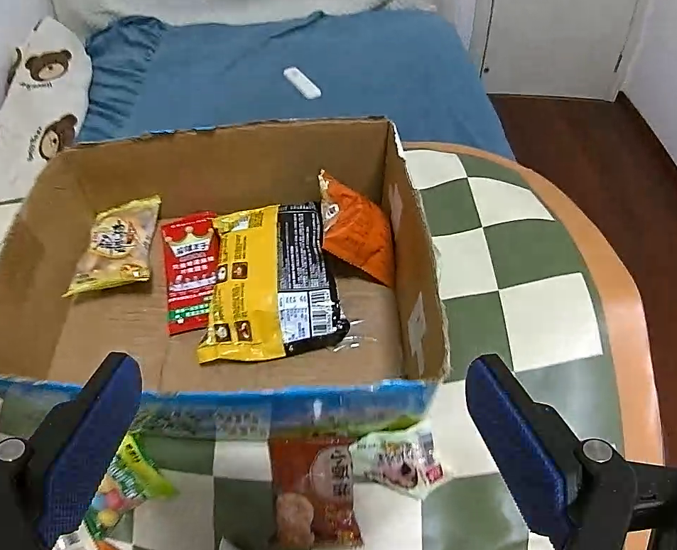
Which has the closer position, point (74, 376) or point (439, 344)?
point (439, 344)

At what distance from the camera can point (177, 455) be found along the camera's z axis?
31.0 centimetres

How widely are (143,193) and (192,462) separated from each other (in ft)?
0.90

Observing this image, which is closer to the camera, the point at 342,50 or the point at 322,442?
the point at 322,442

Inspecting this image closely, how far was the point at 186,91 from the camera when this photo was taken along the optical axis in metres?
1.15

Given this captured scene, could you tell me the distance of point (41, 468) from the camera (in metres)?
0.06

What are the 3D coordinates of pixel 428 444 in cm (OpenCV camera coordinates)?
(6.7, 12.5, 30.2)

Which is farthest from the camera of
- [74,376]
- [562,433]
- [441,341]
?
[74,376]

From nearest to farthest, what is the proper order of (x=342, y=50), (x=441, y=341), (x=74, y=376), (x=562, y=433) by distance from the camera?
1. (x=562, y=433)
2. (x=441, y=341)
3. (x=74, y=376)
4. (x=342, y=50)

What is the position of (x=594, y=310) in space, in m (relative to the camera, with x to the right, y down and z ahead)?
(0.215, 0.034, 0.325)

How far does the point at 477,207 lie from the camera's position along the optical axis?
42.0cm

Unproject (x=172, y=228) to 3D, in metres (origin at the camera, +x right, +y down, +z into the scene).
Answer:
(-0.171, -0.047, 0.431)

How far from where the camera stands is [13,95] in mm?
981

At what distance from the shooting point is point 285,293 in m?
0.37

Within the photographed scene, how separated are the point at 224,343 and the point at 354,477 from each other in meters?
0.16

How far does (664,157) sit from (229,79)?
70.88 inches

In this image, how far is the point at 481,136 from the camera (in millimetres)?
1006

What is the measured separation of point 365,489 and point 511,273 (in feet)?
0.70

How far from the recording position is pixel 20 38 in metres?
1.05

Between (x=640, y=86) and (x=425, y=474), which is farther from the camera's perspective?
(x=640, y=86)

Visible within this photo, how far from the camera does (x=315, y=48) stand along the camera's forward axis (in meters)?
1.24

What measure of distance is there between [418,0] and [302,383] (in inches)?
58.73

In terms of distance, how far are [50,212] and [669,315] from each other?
159.7cm
